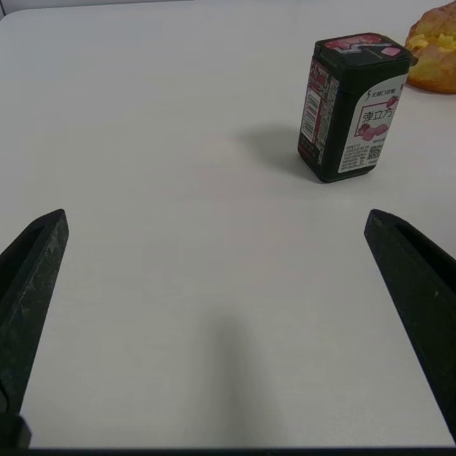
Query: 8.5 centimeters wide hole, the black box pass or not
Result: Yes
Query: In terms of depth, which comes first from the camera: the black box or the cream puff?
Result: The black box.
